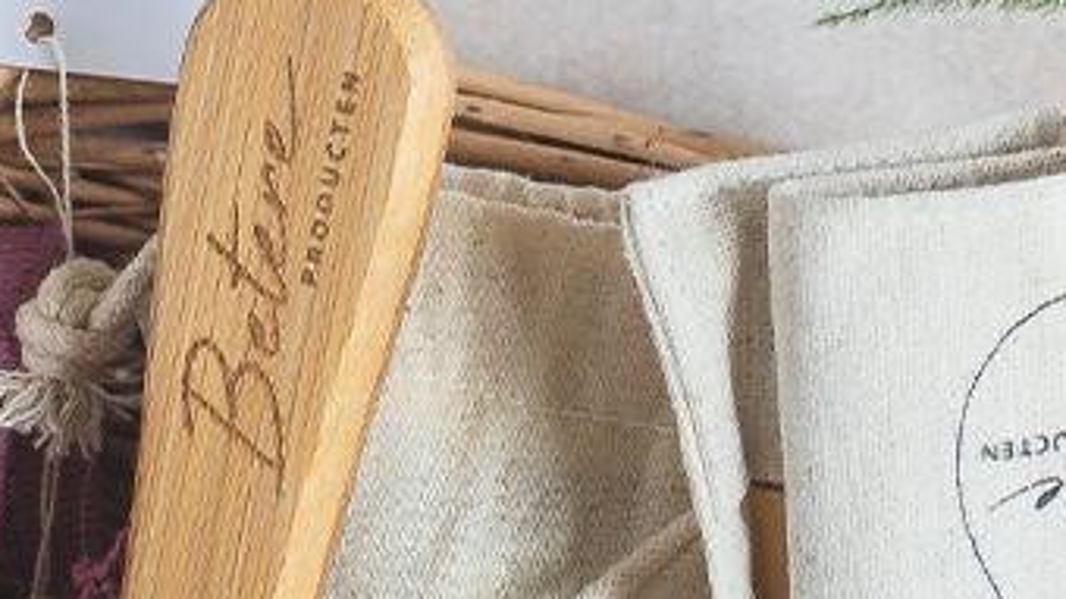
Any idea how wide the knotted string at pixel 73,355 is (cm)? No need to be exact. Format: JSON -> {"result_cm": 2}
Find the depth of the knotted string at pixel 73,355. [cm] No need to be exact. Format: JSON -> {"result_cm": 51}
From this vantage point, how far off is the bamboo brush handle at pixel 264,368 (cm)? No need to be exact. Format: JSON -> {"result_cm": 48}
